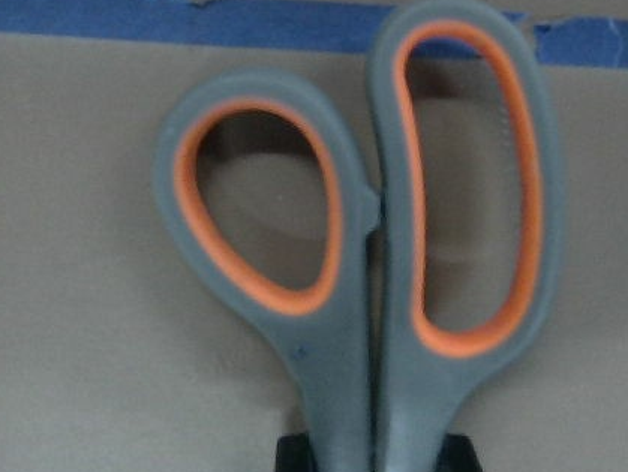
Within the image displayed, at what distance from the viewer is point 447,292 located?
15.2cm

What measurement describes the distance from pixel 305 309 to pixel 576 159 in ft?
0.220

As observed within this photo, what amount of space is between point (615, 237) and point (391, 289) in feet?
0.178

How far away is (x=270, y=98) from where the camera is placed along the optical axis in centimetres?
13.6

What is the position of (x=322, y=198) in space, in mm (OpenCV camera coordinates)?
(2, -8, 144)

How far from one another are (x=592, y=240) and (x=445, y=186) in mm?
36

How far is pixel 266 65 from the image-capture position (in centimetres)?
14.1

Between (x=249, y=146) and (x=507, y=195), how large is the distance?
5.6cm

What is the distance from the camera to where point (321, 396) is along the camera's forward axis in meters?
0.138

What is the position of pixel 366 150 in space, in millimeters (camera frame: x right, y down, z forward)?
(11, -18, 142)

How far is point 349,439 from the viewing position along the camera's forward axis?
0.455 feet

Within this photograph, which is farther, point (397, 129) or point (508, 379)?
point (508, 379)

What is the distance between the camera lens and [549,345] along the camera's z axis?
0.156m

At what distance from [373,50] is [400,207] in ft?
0.104

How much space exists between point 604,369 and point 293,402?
0.071 m

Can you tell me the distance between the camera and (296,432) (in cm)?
15.5

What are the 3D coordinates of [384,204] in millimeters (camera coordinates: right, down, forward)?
(14, -6, 138)

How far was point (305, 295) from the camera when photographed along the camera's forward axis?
13.9 cm

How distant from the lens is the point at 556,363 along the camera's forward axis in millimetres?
157
